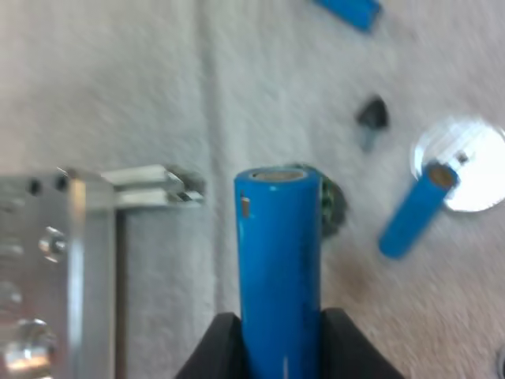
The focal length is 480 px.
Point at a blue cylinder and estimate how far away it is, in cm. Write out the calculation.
Location: (279, 260)
Edge pixels: (239, 272), (319, 272)
Apparent size = 319 - 239 = 80 px
Physical size ≈ 1.4 cm
Depth = focal length * physical size / apparent size = 480 * 1.4 / 80 = 8.4 cm
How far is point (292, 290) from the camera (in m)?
0.08
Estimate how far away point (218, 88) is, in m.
0.33
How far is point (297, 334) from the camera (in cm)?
8.5
